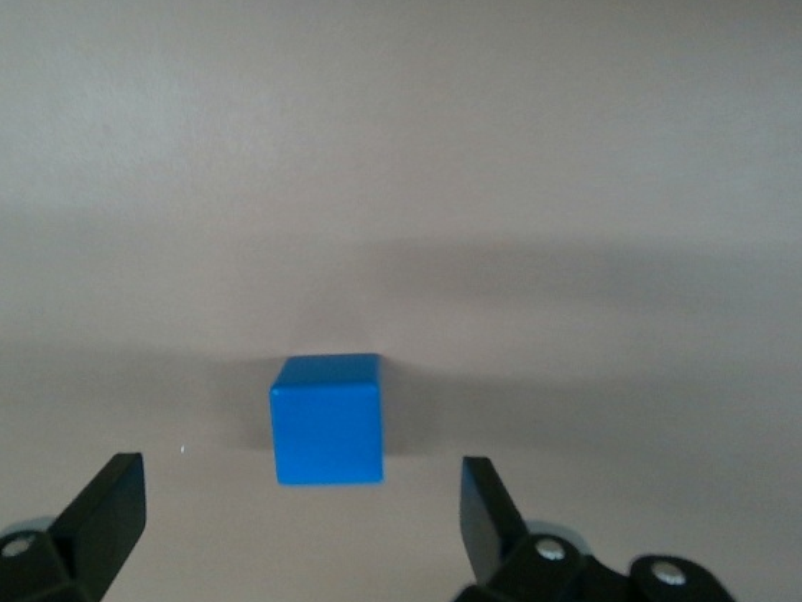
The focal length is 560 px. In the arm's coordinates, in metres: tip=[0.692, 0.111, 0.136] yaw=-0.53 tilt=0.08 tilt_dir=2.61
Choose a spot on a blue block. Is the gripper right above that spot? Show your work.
Blue block: at (328, 424)
Where the gripper would land: (338, 367)
Error right in the picture ≈ -0.003 m
Error up in the picture ≈ -0.022 m
Picture right, in the arm's axes = (cos(yaw), sin(yaw)) = (cos(-0.53), sin(-0.53)) = (0.863, -0.506)
Picture up, in the arm's axes = (-sin(yaw), cos(yaw)) = (0.506, 0.863)
Move = error right × picture right + error up × picture up = -0.003 × (0.863, -0.506) + (-0.022) × (0.506, 0.863) = (-0.014, -0.017) m
Goal = tip + move = (0.692, 0.111) + (-0.014, -0.017) = (0.678, 0.094) m
Distance to move = √((-0.014)² + (-0.017)²) = 0.022 m
Lined up (within 0.02 m)? 0.022 ≥ 0.02, so no
